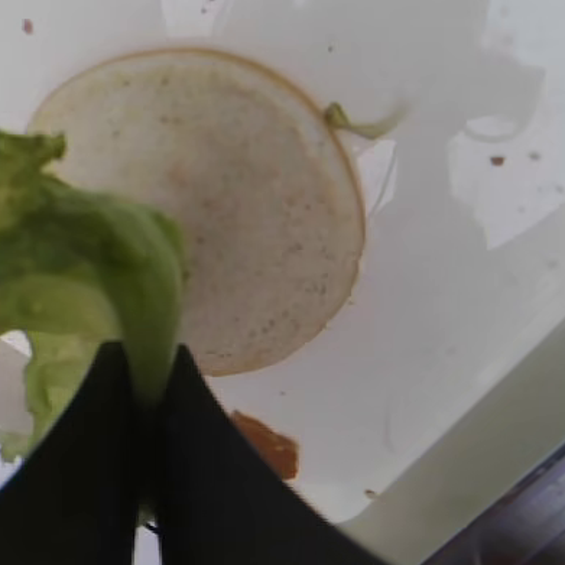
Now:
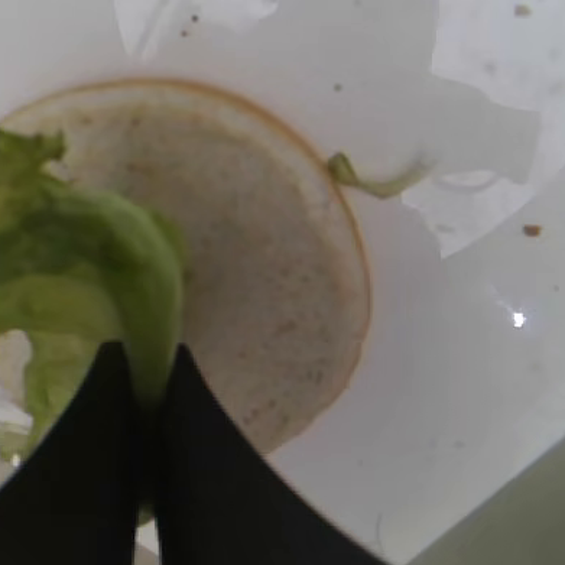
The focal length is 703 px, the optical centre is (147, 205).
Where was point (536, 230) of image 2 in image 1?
[501, 160]
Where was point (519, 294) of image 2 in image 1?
[489, 212]
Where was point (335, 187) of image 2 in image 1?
[330, 129]
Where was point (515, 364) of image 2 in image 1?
[491, 277]
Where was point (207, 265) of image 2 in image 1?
[227, 198]
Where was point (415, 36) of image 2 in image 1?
[389, 2]
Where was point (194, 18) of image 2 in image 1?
out of view
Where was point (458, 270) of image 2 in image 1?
[438, 197]
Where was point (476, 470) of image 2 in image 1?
[465, 372]
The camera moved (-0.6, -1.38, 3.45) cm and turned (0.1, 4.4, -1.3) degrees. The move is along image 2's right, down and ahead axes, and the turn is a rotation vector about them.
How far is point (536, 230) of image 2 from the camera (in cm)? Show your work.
Match in image 1: (501, 160)
Lens distortion: small
Without the rotation = (501, 160) rotated by (-0.1, -4.4, 1.3) degrees = (437, 170)
Disparity in x = 437 − 536 = -99 px
Pixels from centre = 437 − 147 = 290 px
Depth = (focal length × move right − pixels from centre × move ahead) / disparity = (703 × (-0.6) − 290 × 3.45) / (-99) = (-421.8 − 1000.5) / (-99) = -1422.3 / (-99) = 14.4 cm
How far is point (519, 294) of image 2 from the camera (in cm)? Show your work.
Match in image 1: (489, 212)
Lens distortion: small
Without the rotation = (489, 212) rotated by (-0.1, -4.4, 1.3) degrees = (424, 220)
Disparity in x = 424 − 519 = -95 px
Pixels from centre = 424 − 147 = 277 px
Depth = (focal length × move right − pixels from centre × move ahead) / disparity = (703 × (-0.6) − 277 × 3.45) / (-95) = (-421.8 − 955.65) / (-95) = -1377.45 / (-95) = 14.5 cm
